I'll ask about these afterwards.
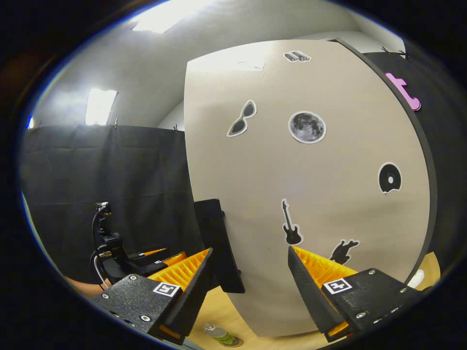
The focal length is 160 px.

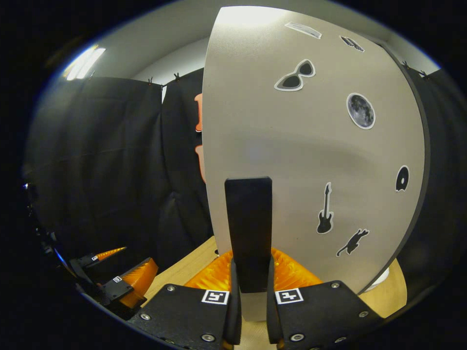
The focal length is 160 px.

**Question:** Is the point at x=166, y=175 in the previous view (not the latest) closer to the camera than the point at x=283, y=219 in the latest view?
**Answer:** nope

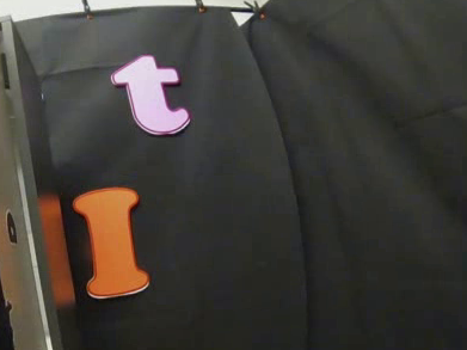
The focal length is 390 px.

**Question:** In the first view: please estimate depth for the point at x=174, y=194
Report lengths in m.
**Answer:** about 1.027 meters

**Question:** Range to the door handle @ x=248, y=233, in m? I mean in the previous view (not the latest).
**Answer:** about 0.110 meters

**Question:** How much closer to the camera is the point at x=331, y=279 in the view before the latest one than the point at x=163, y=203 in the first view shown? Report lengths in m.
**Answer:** 0.820 meters

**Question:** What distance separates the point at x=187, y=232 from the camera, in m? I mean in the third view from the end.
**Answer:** about 0.971 meters

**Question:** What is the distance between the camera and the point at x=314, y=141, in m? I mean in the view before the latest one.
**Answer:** about 0.139 meters

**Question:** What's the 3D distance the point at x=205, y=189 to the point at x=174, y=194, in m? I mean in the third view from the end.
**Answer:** about 0.943 meters

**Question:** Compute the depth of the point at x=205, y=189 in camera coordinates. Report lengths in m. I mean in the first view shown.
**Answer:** about 0.177 meters

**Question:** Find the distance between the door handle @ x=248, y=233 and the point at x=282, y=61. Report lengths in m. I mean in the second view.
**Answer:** about 0.199 meters

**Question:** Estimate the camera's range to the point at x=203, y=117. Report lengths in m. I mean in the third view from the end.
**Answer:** about 0.192 meters

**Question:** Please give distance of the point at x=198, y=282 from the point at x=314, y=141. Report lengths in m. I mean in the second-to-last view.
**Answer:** about 0.171 meters

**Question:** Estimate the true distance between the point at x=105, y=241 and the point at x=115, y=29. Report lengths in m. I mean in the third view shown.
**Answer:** about 0.753 meters

